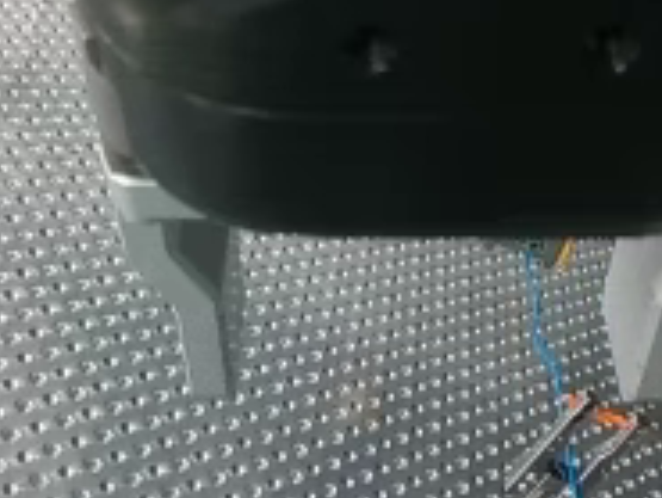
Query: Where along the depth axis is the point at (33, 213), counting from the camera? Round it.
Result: approx. 64 centimeters
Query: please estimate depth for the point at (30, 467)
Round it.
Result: approx. 50 centimeters
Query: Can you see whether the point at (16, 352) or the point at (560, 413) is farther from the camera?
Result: the point at (560, 413)
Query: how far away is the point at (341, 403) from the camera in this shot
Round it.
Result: approx. 62 centimeters
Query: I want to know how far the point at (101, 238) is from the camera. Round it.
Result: approx. 65 centimeters
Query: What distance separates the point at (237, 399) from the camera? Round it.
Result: approx. 59 centimeters
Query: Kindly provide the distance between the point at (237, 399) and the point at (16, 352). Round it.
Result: approx. 12 centimeters
